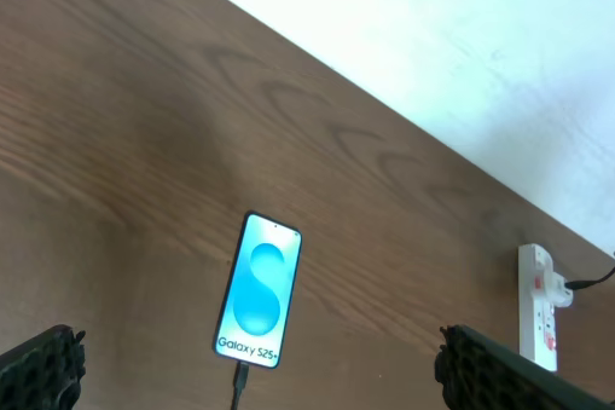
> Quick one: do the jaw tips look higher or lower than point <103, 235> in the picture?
Lower.
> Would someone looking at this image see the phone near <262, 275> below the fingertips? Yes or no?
No.
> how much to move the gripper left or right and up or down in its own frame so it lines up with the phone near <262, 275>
Right: 0.7 centimetres; down: 18.2 centimetres.
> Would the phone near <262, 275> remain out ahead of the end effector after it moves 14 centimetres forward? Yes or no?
Yes.
